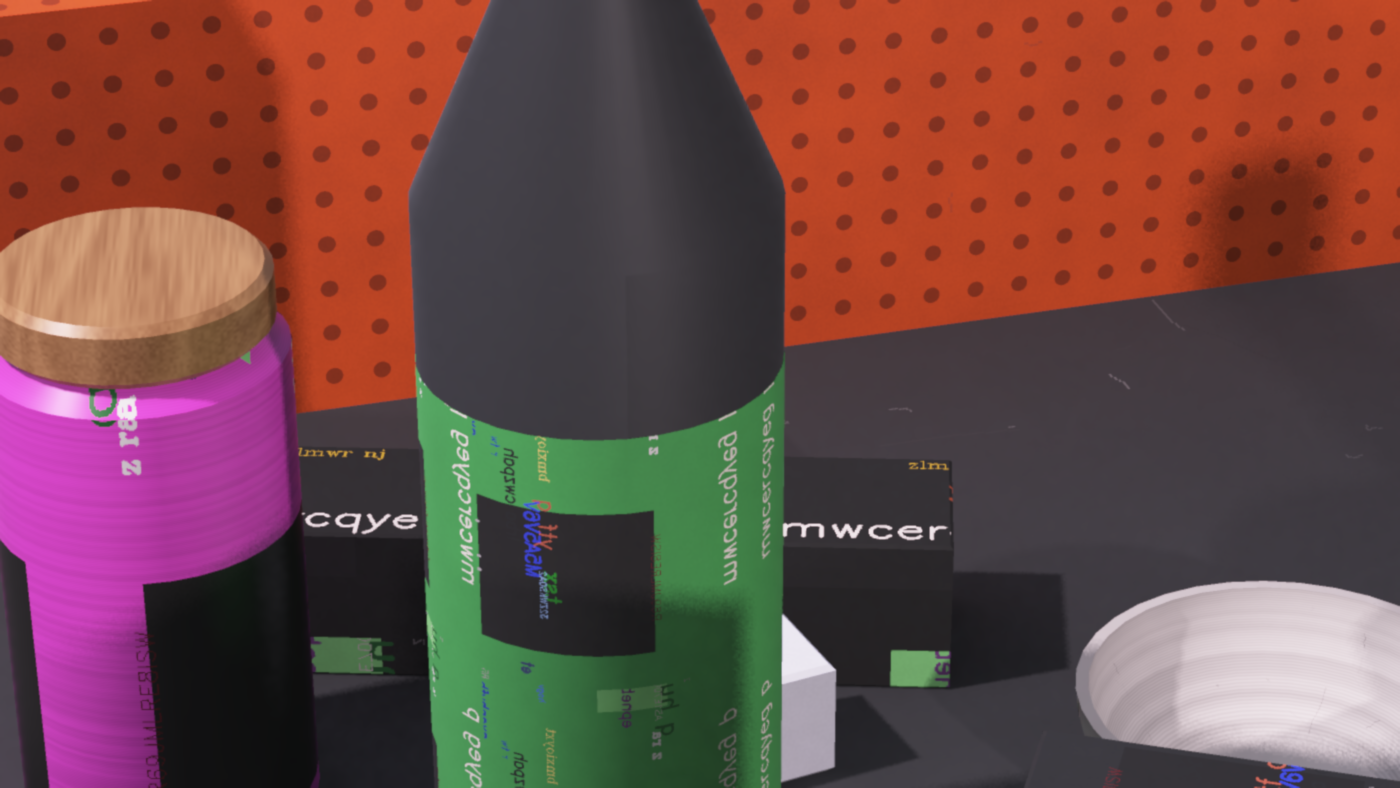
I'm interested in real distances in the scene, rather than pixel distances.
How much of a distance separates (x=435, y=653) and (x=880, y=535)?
16.5cm

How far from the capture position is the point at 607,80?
2.263 feet

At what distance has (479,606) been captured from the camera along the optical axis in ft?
2.42

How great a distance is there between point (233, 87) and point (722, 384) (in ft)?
1.02

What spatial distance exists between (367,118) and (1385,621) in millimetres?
315

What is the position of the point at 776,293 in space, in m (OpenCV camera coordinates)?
(0.015, -0.020, 0.724)

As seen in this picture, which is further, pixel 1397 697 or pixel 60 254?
pixel 1397 697

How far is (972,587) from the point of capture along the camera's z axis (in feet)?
3.11

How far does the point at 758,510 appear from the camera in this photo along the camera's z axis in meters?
0.74

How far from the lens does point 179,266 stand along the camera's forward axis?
31.20 inches

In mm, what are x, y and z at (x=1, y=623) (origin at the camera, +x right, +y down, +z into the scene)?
(-181, 59, 935)

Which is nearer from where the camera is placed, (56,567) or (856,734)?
(56,567)

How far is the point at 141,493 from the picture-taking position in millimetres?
781

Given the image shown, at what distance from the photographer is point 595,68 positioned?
68.9 cm

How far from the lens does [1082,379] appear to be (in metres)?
1.05

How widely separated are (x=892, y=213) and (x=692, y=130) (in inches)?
14.46

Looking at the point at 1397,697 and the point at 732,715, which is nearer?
the point at 732,715
